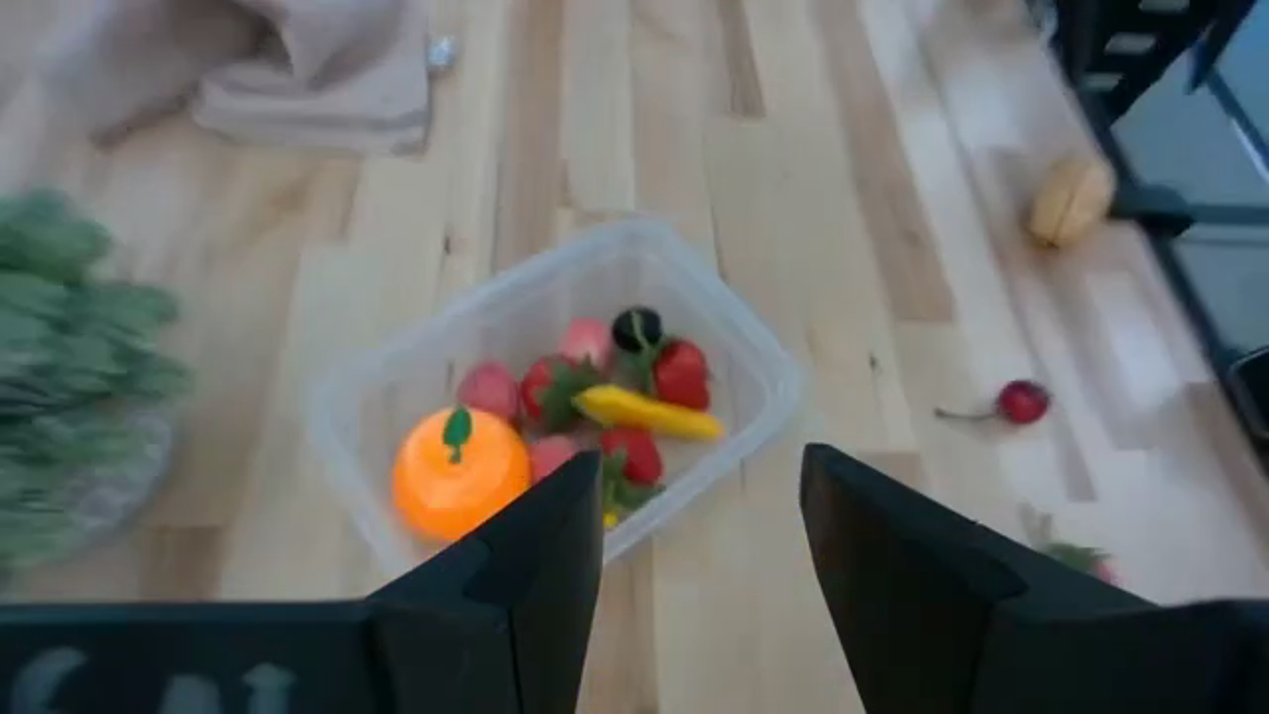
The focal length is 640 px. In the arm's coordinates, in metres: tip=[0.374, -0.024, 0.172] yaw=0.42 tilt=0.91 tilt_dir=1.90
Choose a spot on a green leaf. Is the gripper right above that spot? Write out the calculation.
Green leaf: pixel (459, 427)
Spot straight below the gripper: (618, 642)
Error right in the picture ≈ -0.065 m
Error up in the picture ≈ 0.067 m
Picture right, in the arm's axes = (cos(yaw), sin(yaw)) = (cos(0.42), sin(0.42)) = (0.913, 0.408)
Picture up, in the arm's axes = (-sin(yaw), cos(yaw)) = (-0.408, 0.913)
Move = error right × picture right + error up × picture up = -0.065 × (0.913, 0.408) + 0.067 × (-0.408, 0.913) = (-0.087, 0.035) m
Target = tip + move = (0.374, -0.024) + (-0.087, 0.035) = (0.287, 0.011) m
Distance to move = √((-0.087)² + 0.035²) = 0.094 m
Lined up (within 0.02 m)? 0.094 ≥ 0.02, so no
